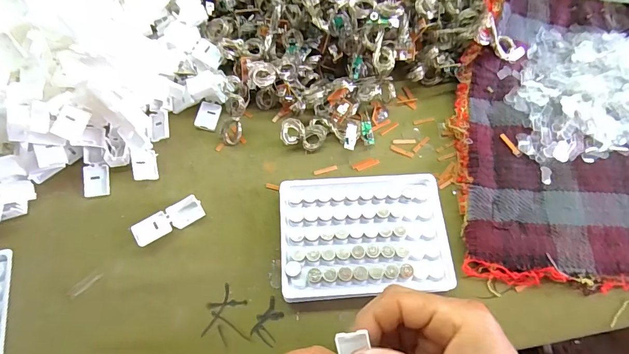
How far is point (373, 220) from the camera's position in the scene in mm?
300

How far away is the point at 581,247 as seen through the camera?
28.9cm

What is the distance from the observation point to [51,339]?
271mm

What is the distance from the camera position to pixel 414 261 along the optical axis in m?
0.29

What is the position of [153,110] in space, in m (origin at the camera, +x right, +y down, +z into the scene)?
(-0.152, -0.063, 0.348)

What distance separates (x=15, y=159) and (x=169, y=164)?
0.12 m

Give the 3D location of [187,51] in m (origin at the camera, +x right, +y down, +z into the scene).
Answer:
(-0.120, -0.118, 0.349)

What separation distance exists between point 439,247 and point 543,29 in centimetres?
25.3

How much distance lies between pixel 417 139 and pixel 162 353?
0.904ft

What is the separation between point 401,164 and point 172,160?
209mm

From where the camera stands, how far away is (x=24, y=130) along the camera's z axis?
0.28 m

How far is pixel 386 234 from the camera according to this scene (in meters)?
0.29

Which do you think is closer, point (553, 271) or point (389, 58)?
point (553, 271)

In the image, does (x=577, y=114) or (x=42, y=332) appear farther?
(x=577, y=114)

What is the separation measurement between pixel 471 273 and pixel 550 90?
0.19 m

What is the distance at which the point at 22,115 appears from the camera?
0.28 m

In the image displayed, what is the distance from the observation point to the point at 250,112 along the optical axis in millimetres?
356

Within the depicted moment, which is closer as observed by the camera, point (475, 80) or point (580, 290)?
point (580, 290)

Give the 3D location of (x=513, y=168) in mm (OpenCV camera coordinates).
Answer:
(170, -7, 316)

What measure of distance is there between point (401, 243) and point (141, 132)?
0.23 m

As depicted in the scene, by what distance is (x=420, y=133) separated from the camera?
1.143 ft
